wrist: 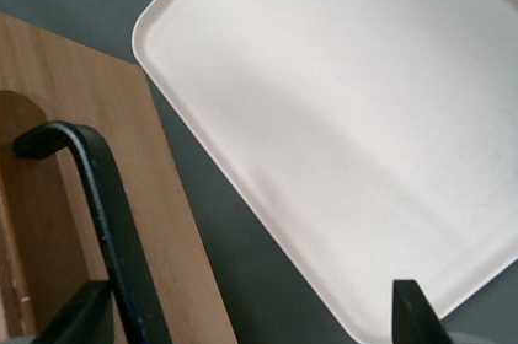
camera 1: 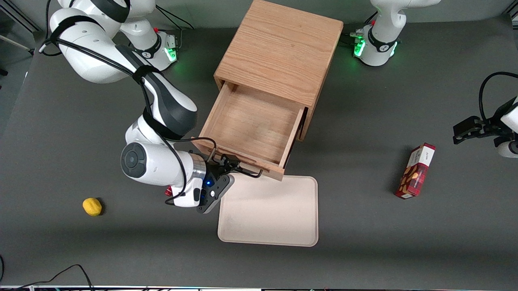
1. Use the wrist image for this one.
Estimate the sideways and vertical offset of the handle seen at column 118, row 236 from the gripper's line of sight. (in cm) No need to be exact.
Depth aside, aligning with the handle seen at column 118, row 236 needs a move of 4 centimetres left and 2 centimetres up.
